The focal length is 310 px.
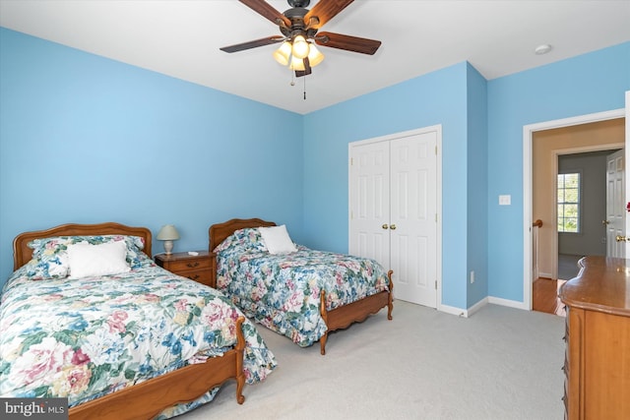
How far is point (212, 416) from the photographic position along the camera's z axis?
183cm

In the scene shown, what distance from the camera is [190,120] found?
3.91 m

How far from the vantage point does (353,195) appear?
15.1 ft

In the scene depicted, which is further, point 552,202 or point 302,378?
point 552,202

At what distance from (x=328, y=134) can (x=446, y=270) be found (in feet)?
8.75

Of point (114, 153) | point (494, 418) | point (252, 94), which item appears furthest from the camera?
point (252, 94)

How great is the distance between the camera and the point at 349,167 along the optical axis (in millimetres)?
4629

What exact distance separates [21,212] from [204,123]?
2080mm

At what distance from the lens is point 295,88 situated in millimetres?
4082

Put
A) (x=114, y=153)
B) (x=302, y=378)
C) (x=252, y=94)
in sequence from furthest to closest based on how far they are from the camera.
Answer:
(x=252, y=94), (x=114, y=153), (x=302, y=378)

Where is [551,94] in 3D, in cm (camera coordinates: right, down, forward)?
(262, -128, 344)

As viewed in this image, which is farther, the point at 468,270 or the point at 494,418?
the point at 468,270

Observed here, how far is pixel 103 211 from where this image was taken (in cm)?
325

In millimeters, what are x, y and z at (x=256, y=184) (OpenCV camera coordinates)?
(-870, -380, 4609)

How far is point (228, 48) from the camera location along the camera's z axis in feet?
7.56

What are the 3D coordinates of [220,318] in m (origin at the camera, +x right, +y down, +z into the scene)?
(-0.59, 0.67, 1.92)

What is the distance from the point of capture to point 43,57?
2.93m

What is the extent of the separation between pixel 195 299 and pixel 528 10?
3321mm

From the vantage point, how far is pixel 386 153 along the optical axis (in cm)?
417

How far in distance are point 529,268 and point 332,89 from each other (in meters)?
3.27

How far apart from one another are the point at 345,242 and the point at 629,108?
3.35 m

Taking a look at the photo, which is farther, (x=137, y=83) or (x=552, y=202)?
(x=552, y=202)

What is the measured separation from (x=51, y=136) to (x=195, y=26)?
175 centimetres
